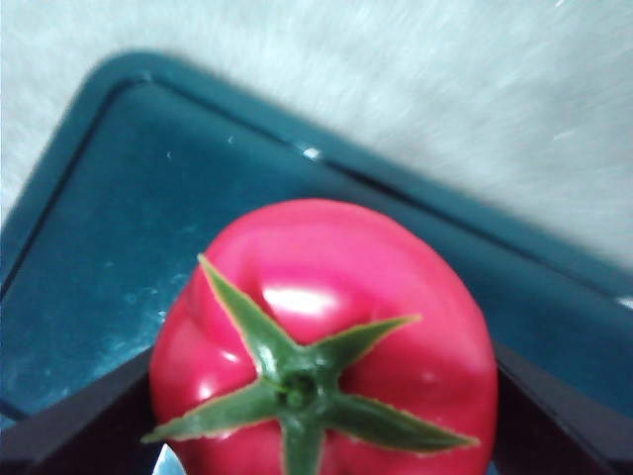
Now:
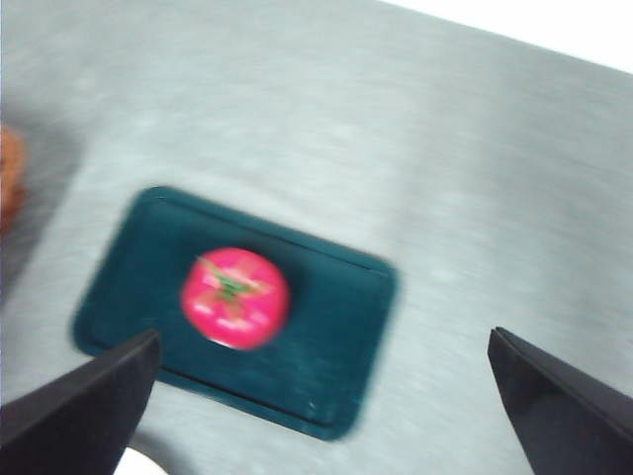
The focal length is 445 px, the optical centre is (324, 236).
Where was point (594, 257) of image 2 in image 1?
out of view
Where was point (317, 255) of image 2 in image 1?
[507, 262]
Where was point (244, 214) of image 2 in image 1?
[337, 139]
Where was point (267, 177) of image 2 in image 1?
[397, 53]
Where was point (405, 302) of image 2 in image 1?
out of view
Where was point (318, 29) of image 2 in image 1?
out of view
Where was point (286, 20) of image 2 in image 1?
out of view
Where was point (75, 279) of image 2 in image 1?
out of view
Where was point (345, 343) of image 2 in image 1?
out of view
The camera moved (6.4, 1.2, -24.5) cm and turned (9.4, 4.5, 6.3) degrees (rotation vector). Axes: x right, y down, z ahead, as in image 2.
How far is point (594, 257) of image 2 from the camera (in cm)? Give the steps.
Match in image 1: out of view, so can't triangulate
Depth: about 42.8 cm
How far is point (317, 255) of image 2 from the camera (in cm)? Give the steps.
Match in image 1: (507, 262)
Lens distortion: small
Corrected for the turn = (507, 262) rotated by (-9.4, -4.5, -6.3) degrees = (476, 316)
Parallax in x = 476 - 317 = 159 px
Pixels from centre = 476 - 324 = 152 px
Depth = (focal length * move right - pixels from centre * move ahead) / parallax = (445 * 6.4 - 152 * (-24.5)) / 159 = (2848 - (-3724)) / 159 = 6572 / 159 = 41.3 cm
